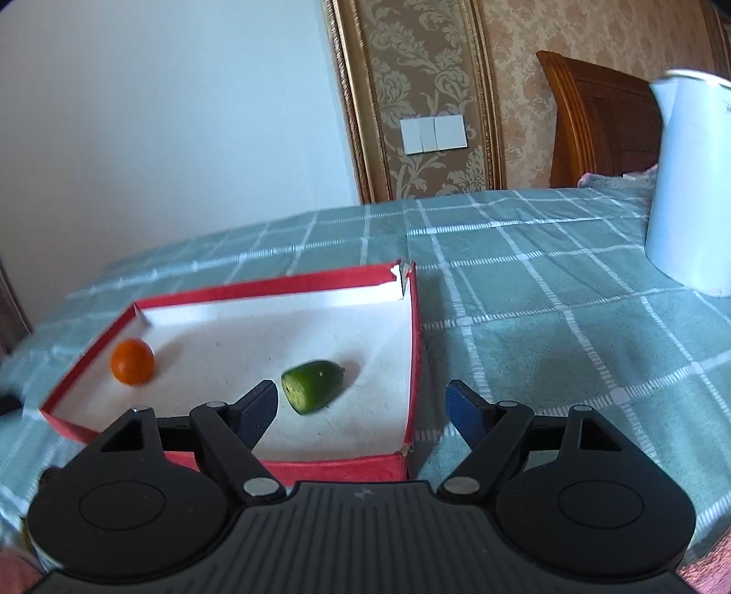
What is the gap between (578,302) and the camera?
0.261 meters

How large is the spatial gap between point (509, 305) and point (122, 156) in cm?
95.9

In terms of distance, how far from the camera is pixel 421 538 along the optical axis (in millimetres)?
43

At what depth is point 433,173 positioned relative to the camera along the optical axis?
2.670ft

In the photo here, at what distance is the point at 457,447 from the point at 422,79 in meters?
0.822

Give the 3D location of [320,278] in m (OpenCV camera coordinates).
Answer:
(-0.038, -0.024, 0.307)

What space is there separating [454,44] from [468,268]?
71.1cm

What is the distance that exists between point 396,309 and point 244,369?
0.137 meters

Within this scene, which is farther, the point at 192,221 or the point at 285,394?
the point at 192,221

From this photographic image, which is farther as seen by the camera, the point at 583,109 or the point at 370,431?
the point at 583,109

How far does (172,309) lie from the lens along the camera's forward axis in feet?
1.109

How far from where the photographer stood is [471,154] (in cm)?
80.9

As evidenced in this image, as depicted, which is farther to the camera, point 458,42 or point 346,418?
point 458,42

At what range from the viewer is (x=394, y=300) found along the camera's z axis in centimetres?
30.2

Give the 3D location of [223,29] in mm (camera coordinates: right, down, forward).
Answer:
(-349, -691, 597)

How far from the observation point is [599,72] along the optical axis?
0.744 m

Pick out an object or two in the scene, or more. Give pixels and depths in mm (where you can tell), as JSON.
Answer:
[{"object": "wooden headboard", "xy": [602, 123], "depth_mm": 767}, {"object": "cut green fruit", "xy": [313, 385], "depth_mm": 202}, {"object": "teal checked cloth", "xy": [548, 343], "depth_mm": 227}, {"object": "white kettle", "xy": [690, 182]}]

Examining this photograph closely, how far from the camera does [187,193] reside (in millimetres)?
785
